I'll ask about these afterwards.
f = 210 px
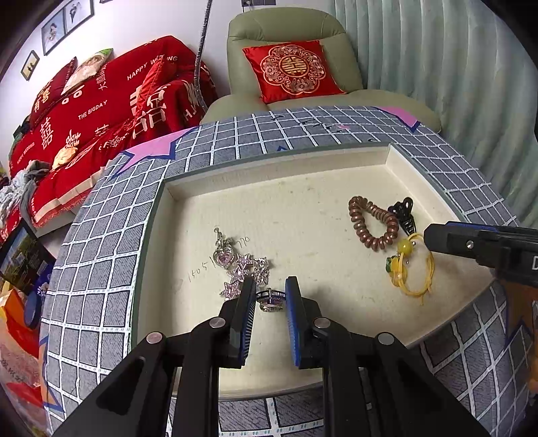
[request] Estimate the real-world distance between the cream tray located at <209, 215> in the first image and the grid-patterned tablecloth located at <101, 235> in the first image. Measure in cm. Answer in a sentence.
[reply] The straight-line distance between the cream tray located at <209, 215> in the first image and the grid-patterned tablecloth located at <101, 235> in the first image is 16.8 centimetres.
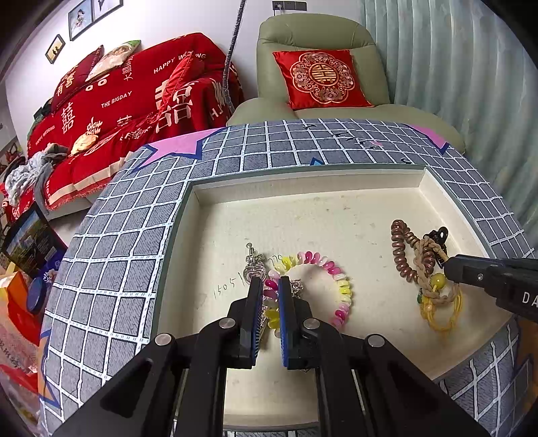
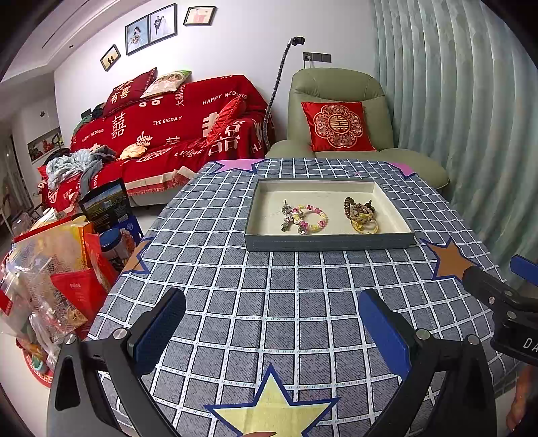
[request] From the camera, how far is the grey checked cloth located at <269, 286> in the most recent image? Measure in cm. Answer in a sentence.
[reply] The camera is separated from the grey checked cloth located at <269, 286> in the most recent image by 28.0 centimetres.
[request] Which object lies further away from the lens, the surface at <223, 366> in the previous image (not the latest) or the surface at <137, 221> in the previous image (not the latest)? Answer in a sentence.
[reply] Between the surface at <223, 366> in the previous image (not the latest) and the surface at <137, 221> in the previous image (not the latest), the more distant from the lens is the surface at <137, 221> in the previous image (not the latest).
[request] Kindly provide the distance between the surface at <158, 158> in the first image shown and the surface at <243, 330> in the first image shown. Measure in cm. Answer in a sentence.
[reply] The vector from the surface at <158, 158> in the first image shown to the surface at <243, 330> in the first image shown has a length of 35.7 centimetres.
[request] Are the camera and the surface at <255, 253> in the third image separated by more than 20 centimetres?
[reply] yep
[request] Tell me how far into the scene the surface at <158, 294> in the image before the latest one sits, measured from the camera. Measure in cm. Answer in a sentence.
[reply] The range from the camera to the surface at <158, 294> in the image before the latest one is 12.2 centimetres.
